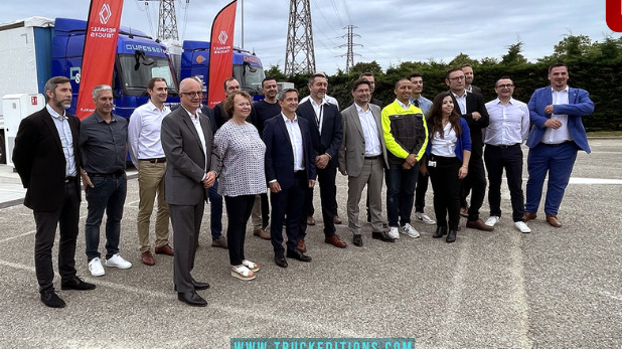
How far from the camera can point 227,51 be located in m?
15.1

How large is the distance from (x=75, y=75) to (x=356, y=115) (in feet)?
25.8

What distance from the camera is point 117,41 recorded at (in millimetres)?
10098

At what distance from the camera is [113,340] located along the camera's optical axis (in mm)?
3173

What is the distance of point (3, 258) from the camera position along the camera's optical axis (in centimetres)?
490

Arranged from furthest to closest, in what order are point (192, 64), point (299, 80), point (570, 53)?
1. point (299, 80)
2. point (570, 53)
3. point (192, 64)

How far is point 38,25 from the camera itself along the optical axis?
1047 cm

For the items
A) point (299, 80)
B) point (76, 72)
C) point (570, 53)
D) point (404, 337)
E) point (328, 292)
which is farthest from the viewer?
point (299, 80)

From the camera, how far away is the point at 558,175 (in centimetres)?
586

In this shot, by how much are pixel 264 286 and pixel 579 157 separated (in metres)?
10.7

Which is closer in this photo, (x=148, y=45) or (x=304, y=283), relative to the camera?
(x=304, y=283)

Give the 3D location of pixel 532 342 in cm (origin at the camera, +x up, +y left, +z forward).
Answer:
(-108, -143, 306)

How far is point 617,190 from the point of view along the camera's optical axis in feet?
25.6

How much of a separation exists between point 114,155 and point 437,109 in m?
3.52

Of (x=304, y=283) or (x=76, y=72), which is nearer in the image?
(x=304, y=283)

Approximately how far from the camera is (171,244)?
5.34 meters

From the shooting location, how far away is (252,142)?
13.7ft

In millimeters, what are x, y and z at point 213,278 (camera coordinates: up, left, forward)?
(-953, 895, 4328)

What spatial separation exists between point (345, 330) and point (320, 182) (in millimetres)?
2268

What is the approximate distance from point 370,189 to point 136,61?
8013 mm

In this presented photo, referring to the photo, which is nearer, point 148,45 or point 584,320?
point 584,320

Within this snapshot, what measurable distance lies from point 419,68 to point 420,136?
17576mm

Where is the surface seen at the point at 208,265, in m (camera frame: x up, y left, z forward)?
(-0.90, 1.02, 4.68)
